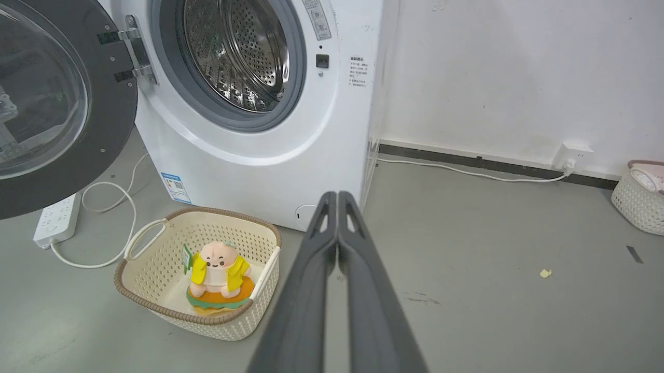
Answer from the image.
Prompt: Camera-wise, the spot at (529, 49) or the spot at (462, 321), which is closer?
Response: The spot at (462, 321).

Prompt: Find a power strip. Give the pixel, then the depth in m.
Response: (57, 219), 0.746 meters

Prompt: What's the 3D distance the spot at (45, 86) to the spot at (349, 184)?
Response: Around 0.592 meters.

